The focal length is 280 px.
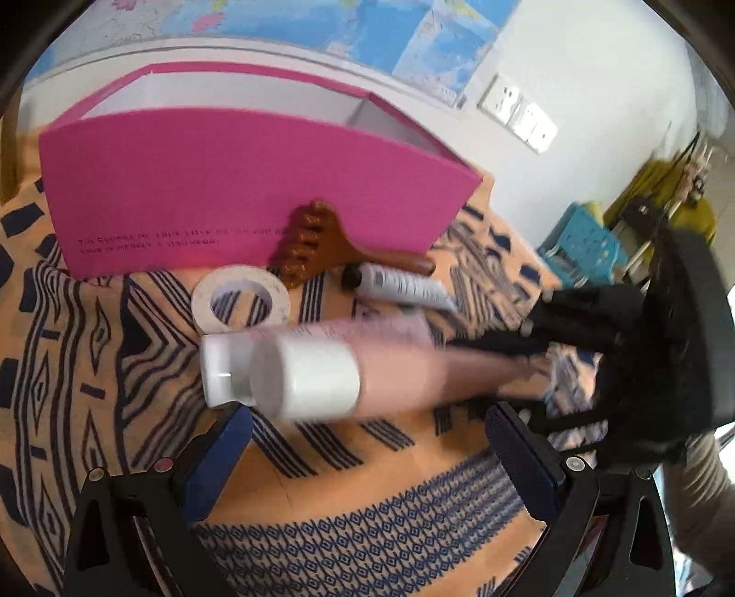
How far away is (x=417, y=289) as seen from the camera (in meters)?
0.212

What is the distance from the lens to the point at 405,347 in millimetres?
116

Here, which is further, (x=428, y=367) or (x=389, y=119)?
(x=389, y=119)

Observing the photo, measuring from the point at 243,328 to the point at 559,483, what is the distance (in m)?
0.160

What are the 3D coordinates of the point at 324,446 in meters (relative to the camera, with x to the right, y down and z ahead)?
(-0.022, 0.060, 0.128)

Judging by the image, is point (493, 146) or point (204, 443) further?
point (493, 146)

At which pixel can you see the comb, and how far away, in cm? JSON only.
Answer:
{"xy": [320, 244], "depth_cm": 17.1}

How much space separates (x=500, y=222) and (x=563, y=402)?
38.3 centimetres

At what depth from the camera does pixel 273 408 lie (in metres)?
0.088

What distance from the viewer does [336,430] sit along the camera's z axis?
137 millimetres

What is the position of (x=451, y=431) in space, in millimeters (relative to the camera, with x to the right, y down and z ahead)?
(51, 68, 162)

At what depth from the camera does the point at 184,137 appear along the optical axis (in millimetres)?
87

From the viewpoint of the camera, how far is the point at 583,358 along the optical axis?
30.3 cm

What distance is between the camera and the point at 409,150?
0.475 feet

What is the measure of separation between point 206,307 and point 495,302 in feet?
0.885

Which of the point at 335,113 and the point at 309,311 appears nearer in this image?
the point at 309,311

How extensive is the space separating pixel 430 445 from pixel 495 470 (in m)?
0.055

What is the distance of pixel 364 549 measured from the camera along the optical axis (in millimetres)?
101
